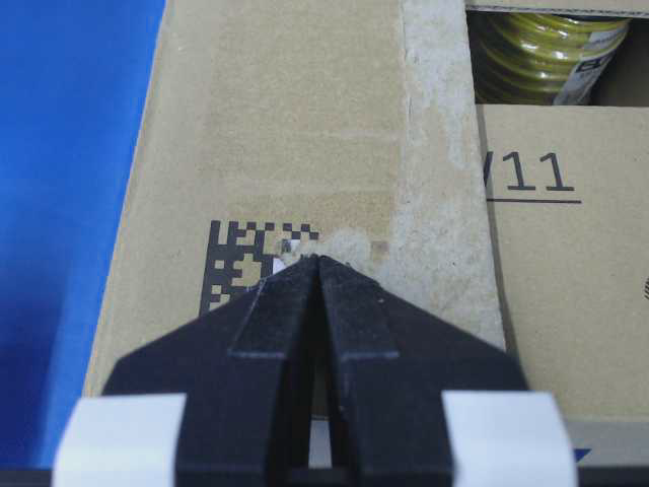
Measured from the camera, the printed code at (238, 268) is 6.8 inches away.
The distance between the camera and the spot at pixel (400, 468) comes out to 2.9 inches.
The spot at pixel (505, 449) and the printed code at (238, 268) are 4.2 inches apart.
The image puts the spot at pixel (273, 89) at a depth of 8.0 inches.
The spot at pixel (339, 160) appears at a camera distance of 7.5 inches.
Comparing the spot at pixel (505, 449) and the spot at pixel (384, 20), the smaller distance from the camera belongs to the spot at pixel (505, 449).
